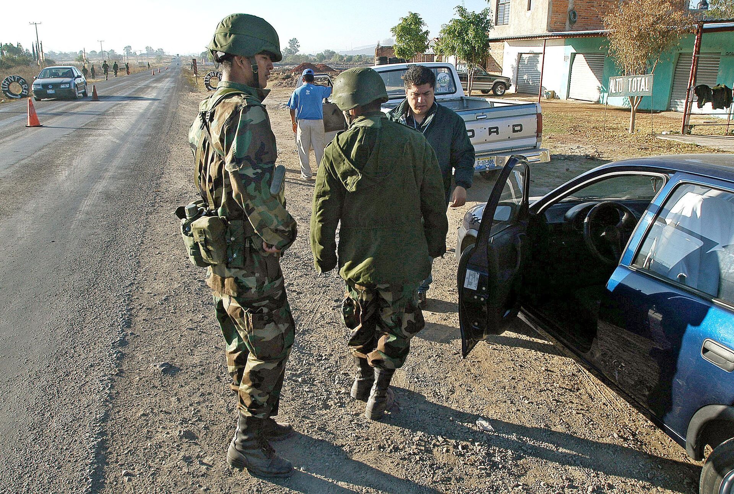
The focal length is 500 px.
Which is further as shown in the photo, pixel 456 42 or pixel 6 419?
pixel 456 42

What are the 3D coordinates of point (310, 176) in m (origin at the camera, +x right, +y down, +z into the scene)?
(-0.99, -1.25, 8.88)

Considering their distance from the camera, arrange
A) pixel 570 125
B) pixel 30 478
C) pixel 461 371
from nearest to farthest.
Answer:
pixel 30 478
pixel 461 371
pixel 570 125

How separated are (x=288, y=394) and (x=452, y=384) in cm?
105

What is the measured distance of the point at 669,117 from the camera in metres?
18.1

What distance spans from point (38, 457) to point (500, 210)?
10.0 ft

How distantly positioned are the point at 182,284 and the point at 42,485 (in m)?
2.36

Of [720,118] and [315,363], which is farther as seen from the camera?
[720,118]

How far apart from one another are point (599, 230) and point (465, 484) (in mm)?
2054

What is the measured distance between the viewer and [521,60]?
2942cm

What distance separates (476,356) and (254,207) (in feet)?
6.99

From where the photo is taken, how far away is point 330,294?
14.7ft

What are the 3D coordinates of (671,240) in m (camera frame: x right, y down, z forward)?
(1.55, -0.03, 2.55)

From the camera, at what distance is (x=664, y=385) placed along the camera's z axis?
7.72 feet

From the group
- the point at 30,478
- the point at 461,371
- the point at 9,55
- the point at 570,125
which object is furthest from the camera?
the point at 9,55

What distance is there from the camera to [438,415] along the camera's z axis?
9.68ft

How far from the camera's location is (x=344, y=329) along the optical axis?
386cm

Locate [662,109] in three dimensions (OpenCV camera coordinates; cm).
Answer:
(1185, -549, 2011)

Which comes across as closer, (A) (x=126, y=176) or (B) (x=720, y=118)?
(A) (x=126, y=176)

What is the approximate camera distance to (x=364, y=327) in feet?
9.48

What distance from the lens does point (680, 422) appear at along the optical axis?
229 centimetres

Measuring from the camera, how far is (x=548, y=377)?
3371mm

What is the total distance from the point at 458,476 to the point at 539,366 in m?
1.28
